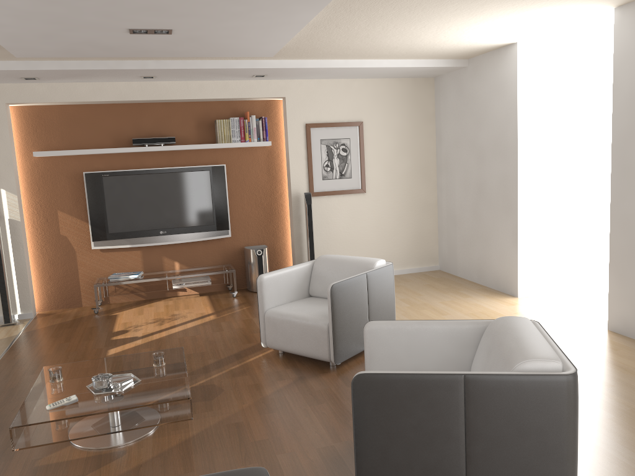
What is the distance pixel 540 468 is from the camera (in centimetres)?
223

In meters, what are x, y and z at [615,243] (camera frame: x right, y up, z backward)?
(2.42, -0.05, -4.48)

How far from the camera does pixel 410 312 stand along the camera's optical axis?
18.0 feet

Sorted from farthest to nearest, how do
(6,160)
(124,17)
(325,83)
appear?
1. (325,83)
2. (6,160)
3. (124,17)

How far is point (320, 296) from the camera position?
4.75 metres

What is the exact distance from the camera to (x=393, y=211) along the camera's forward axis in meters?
7.11

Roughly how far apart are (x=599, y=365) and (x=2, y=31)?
4703mm

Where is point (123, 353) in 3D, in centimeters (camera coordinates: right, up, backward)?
(-166, -99, -471)

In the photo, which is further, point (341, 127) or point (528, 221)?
point (341, 127)

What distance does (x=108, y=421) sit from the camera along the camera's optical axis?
120 inches

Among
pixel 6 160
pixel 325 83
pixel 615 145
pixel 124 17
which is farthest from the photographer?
pixel 325 83

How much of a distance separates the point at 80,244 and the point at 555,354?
18.1 feet

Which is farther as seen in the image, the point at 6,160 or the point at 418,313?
the point at 6,160

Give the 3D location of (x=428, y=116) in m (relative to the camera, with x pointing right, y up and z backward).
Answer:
(1.43, 1.57, -7.09)

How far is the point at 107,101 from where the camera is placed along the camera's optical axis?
20.0ft

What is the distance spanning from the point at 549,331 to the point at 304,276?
84.1 inches

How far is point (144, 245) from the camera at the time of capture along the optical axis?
21.2ft

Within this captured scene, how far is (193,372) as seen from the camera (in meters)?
4.18

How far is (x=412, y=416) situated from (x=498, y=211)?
13.6ft

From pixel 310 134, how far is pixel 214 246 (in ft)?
5.91

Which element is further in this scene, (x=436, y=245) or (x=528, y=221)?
(x=436, y=245)

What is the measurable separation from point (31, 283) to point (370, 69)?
175 inches

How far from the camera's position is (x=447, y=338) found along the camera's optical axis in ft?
9.60
